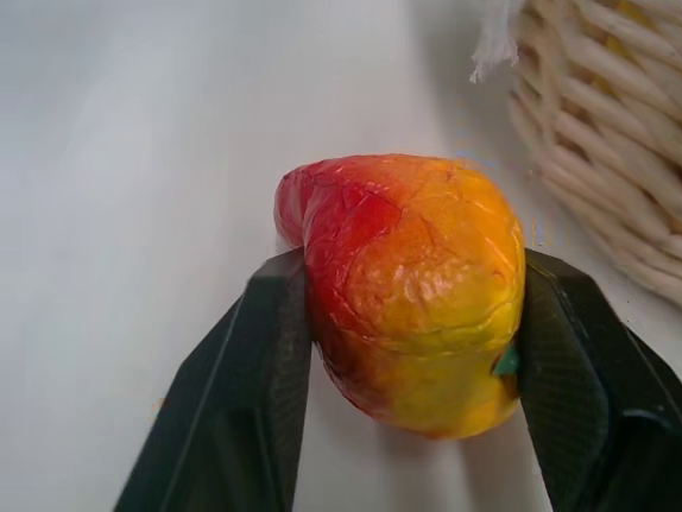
The pointed red-and-yellow fruit at (410, 286) is at a depth of 2.8 inches.
At full length, the pointed red-and-yellow fruit at (410, 286) measures close to 2.0 inches.
To grasp the pointed red-and-yellow fruit at (410, 286), the gripper must open about 1.4 inches.
